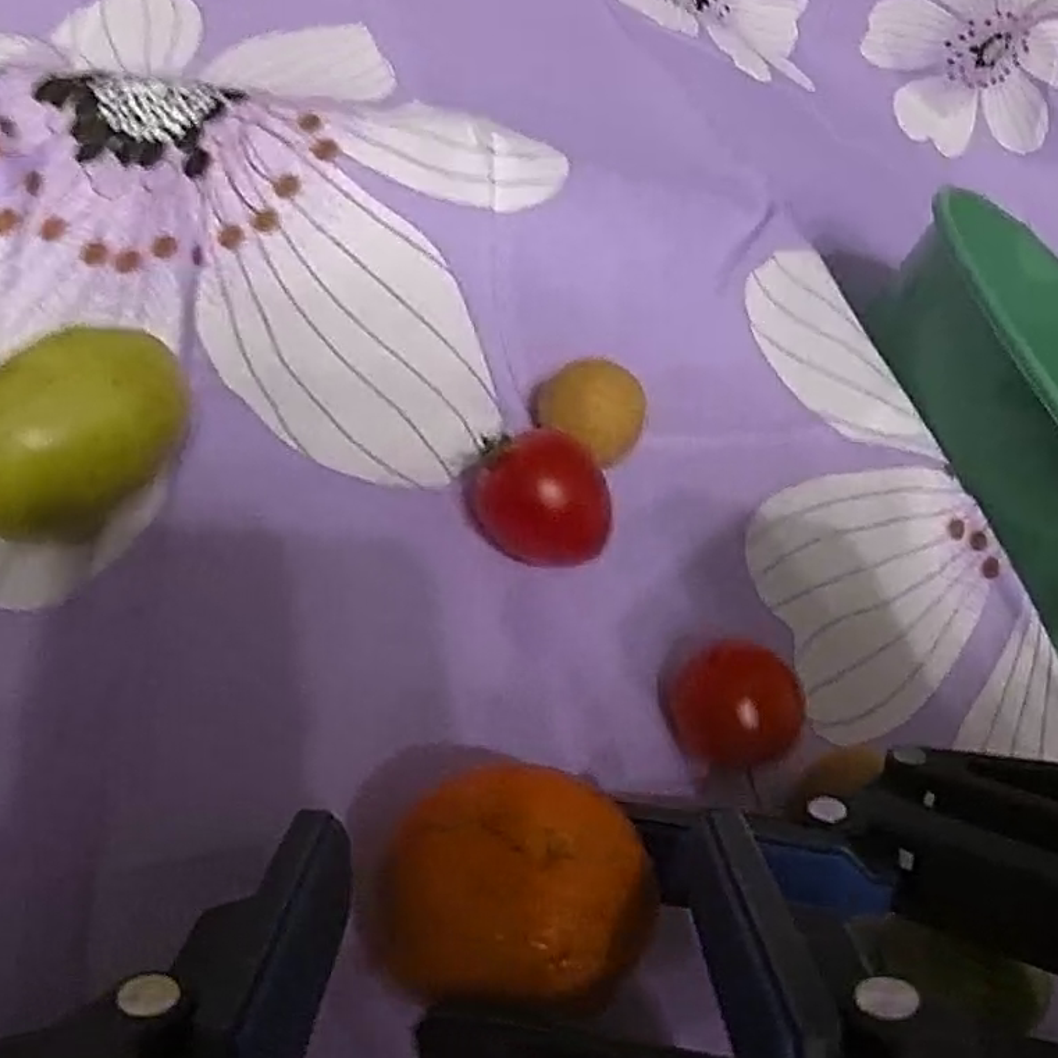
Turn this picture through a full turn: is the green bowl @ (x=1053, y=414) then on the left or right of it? Right.
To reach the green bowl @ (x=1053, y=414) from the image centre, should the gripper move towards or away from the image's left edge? Away from.
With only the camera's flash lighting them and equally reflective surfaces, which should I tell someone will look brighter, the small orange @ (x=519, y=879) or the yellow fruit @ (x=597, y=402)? The small orange.
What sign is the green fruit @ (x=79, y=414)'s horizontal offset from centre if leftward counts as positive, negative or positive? Positive.
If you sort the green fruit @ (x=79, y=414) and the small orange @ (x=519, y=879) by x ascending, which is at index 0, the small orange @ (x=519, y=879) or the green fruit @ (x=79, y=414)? The green fruit.
